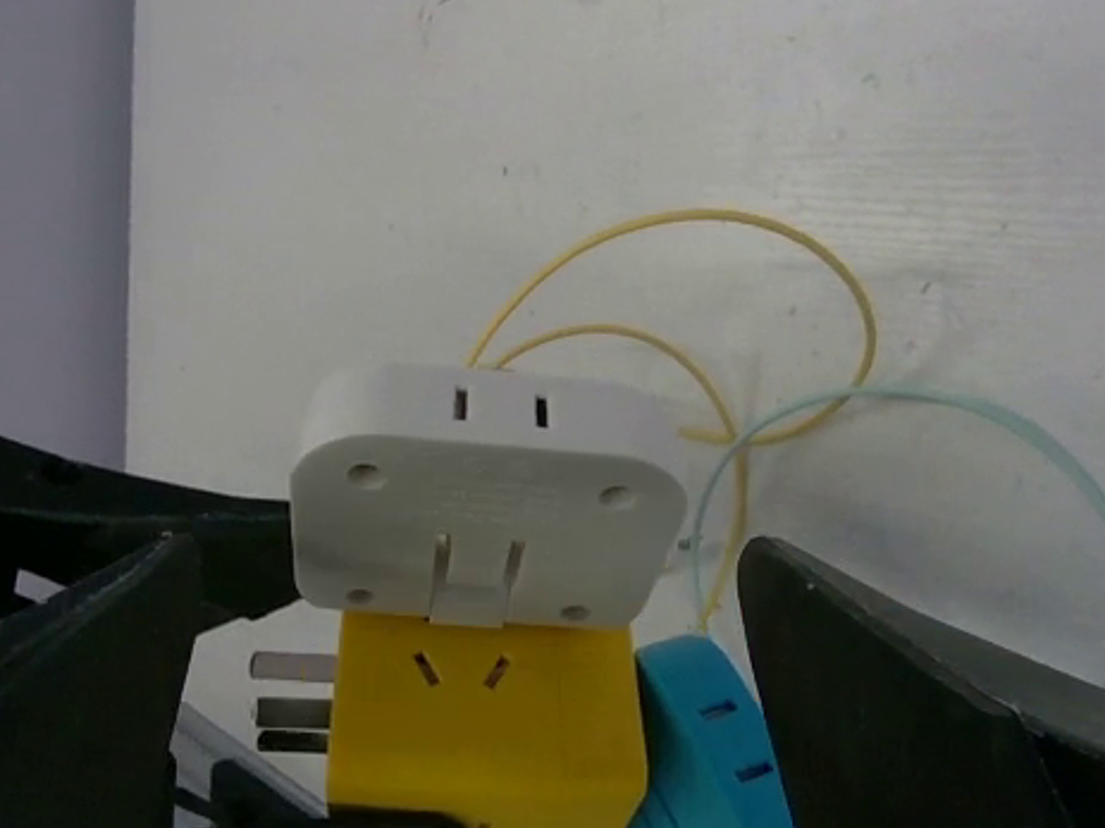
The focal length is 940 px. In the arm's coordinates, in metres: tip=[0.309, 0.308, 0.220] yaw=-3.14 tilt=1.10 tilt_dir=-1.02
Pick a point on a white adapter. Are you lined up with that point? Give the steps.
White adapter: pixel (461, 495)
Going straight down, the gripper lands at: (517, 555)
Error right in the image ≈ 0.000 m
Error up in the image ≈ 0.011 m
Image right, in the arm's axes = (cos(yaw), sin(yaw)) = (cos(-3.14), sin(-3.14)) = (-1.000, -0.002)
Image up, in the arm's axes = (-sin(yaw), cos(yaw)) = (0.002, -1.000)
Move = error right * image right + error up * image up = 0.000 * (-1.000, -0.002) + 0.011 * (0.002, -1.000) = (0.000, -0.011) m
Target = tip + move = (0.309, 0.308) + (0.000, -0.011) = (0.309, 0.297) m
Distance to move = sqrt(0.000^2 + (-0.011)^2) = 0.011 m
Lined up (within 0.02 m)? 0.011 < 0.02, so yes
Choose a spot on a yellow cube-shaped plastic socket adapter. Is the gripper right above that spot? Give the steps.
Yellow cube-shaped plastic socket adapter: pixel (502, 731)
Going straight down, the gripper lands at: (517, 555)
Error right in the image ≈ -0.010 m
Error up in the image ≈ -0.033 m
Image right, in the arm's axes = (cos(yaw), sin(yaw)) = (cos(-3.14), sin(-3.14)) = (-1.000, -0.002)
Image up, in the arm's axes = (-sin(yaw), cos(yaw)) = (0.002, -1.000)
Move = error right * image right + error up * image up = -0.010 * (-1.000, -0.002) + (-0.033) * (0.002, -1.000) = (0.010, 0.033) m
Target = tip + move = (0.309, 0.308) + (0.010, 0.033) = (0.319, 0.341) m
Distance to move = sqrt(0.010^2 + 0.033^2) = 0.034 m
Lined up (within 0.02 m)? 0.034 >= 0.02, so no
